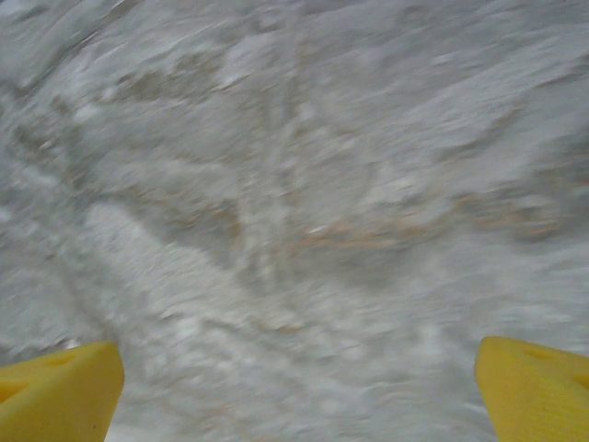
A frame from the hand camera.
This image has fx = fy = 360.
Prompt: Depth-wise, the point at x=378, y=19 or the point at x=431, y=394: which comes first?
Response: the point at x=431, y=394

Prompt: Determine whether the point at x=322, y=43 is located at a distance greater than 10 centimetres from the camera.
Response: yep

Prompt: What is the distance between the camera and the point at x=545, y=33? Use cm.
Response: 18.9 centimetres

